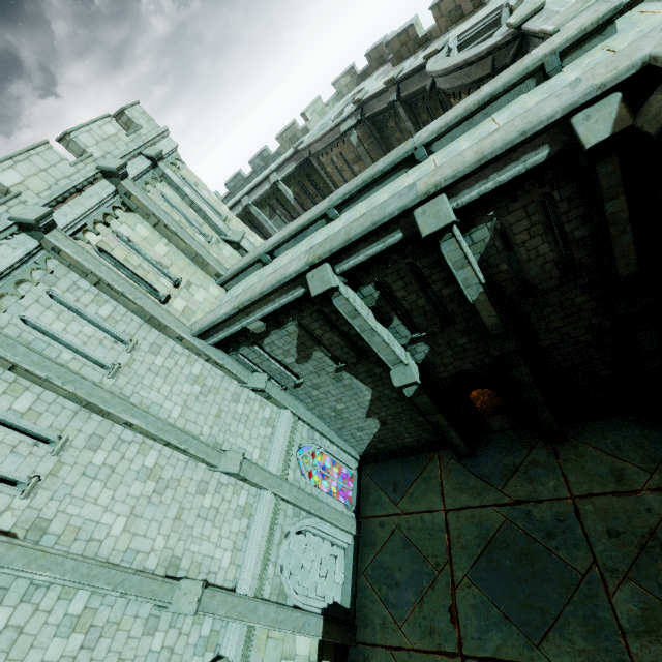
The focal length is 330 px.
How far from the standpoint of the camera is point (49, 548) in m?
6.71

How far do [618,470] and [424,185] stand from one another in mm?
10736

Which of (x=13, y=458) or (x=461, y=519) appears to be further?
(x=461, y=519)

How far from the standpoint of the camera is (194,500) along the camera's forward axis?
9.71m

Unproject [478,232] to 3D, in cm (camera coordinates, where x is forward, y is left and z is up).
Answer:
(796, -355, 238)

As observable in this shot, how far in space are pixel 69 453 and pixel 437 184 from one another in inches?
414

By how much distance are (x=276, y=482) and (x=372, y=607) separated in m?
6.00

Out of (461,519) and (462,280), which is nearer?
(462,280)

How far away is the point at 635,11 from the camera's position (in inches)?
295

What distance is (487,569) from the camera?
10.8 m

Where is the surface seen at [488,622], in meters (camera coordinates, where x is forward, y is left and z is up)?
(10.03, -4.78, -8.82)

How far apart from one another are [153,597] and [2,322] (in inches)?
293

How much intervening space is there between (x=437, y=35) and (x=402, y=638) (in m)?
28.4

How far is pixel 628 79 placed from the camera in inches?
216

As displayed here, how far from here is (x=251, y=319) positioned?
10602 mm

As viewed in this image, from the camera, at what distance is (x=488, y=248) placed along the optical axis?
27.0ft

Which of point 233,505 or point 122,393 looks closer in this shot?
point 122,393

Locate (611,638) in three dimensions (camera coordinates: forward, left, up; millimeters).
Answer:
(8430, -7152, -7837)

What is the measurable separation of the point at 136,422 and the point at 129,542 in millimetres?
2863

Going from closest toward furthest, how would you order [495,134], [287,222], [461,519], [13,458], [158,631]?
[495,134]
[13,458]
[158,631]
[461,519]
[287,222]

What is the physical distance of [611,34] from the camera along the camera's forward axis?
7473mm

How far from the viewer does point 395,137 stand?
2202 centimetres

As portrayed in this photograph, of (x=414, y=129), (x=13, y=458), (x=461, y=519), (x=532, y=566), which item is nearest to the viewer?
(x=13, y=458)
